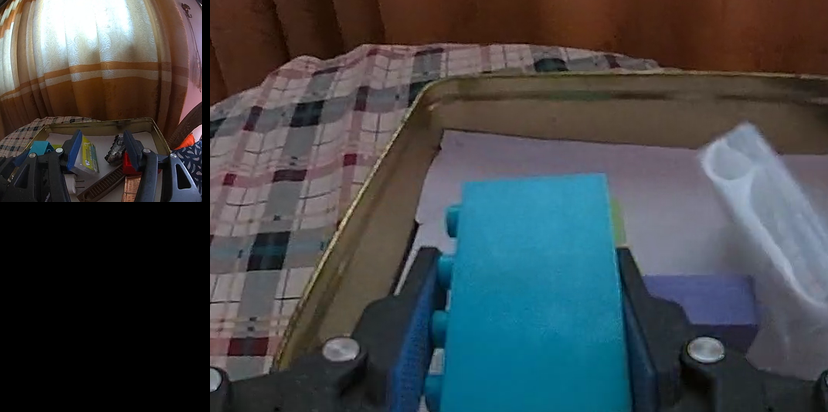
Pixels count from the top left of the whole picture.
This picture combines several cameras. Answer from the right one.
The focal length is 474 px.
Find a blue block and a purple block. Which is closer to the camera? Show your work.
Blue block: at (536, 308), depth ≈ 9.6 cm
Purple block: at (715, 301), depth ≈ 11.7 cm
Compare the depths: 9.6 < 11.7
Answer: blue block
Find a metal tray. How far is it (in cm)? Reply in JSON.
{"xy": [614, 86], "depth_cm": 20.2}
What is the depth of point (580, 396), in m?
0.082
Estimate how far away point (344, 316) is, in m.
0.140
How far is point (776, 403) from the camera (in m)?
0.065
